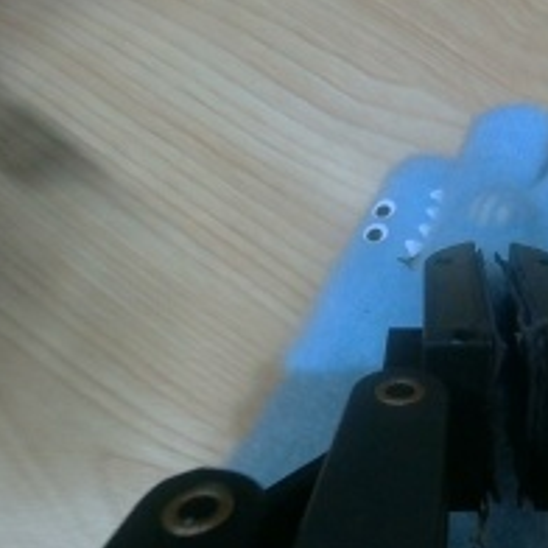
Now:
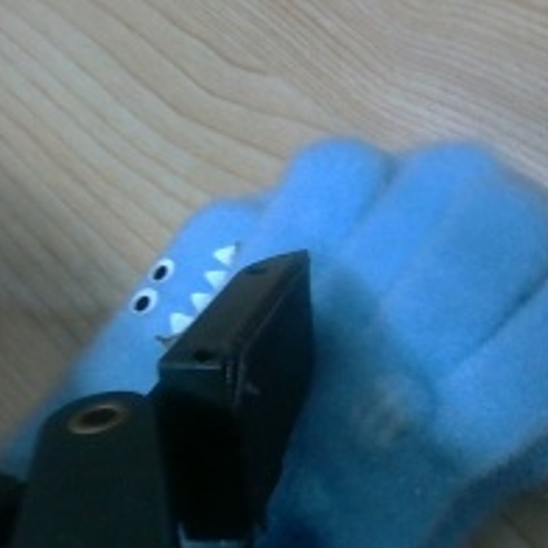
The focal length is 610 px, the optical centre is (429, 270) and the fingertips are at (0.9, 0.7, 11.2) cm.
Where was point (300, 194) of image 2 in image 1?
[489, 146]
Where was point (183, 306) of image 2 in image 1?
[413, 235]
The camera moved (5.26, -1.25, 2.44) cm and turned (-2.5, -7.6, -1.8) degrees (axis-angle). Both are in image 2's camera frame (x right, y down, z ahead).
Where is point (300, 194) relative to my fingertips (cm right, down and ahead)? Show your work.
In image 1: (489, 146)
Lens distortion: small
Without the rotation = (489, 146) rotated by (2.5, 7.6, 1.8) degrees = (578, 118)
Parallax in x = 578 - 300 = 278 px
Pixels from centre = 578 - 429 = 149 px
Depth = (focal length * move right - pixels from centre * move ahead) / parallax = (610 * 5.26 - 149 * 2.44) / 278 = (3208.6 - 363.56) / 278 = 2845.04 / 278 = 10.2 cm
Right of the camera = (x - centre x) * depth / focal length = (300 - 429) * 10.2 / 610 = -2.2 cm
Down from the camera = (y - centre y) * depth / focal length = (194 - 270) * 10.2 / 610 = -1.3 cm
Offset = (right, down, depth) - fingertips = (-2.2, -1.3, 10.2) - (0.9, 0.7, 11.2) = (-3.1, -2.0, -1.0) cm
Between the fingers? no
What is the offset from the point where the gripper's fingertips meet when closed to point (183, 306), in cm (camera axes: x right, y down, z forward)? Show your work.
In image 1: (413, 235)
Lens distortion: small
Without the rotation = (413, 235) rotated by (2.5, 7.6, 1.8) degrees = (496, 209)
Parallax in x = 496 - 183 = 313 px
Pixels from centre = 496 - 429 = 67 px
Depth = (focal length * move right - pixels from centre * move ahead) / parallax = (610 * 5.26 - 67 * 2.44) / 313 = (3208.6 - 163.48) / 313 = 3045.12 / 313 = 9.7 cm
Right of the camera = (x - centre x) * depth / focal length = (183 - 429) * 9.7 / 610 = -3.9 cm
Down from the camera = (y - centre y) * depth / focal length = (306 - 270) * 9.7 / 610 = 0.6 cm
Offset = (right, down, depth) - fingertips = (-3.9, 0.6, 9.7) - (0.9, 0.7, 11.2) = (-4.8, -0.1, -1.5) cm
Between the fingers? maybe
